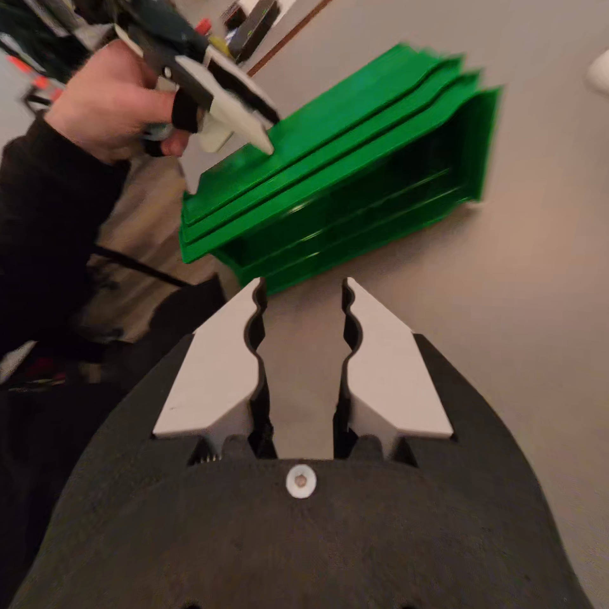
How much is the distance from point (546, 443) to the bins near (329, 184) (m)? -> 0.25
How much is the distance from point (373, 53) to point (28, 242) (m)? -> 0.52
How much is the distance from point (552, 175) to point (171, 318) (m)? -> 0.50
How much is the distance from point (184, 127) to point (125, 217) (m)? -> 2.22
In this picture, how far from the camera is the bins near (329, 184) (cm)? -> 21
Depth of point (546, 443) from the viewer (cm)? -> 18
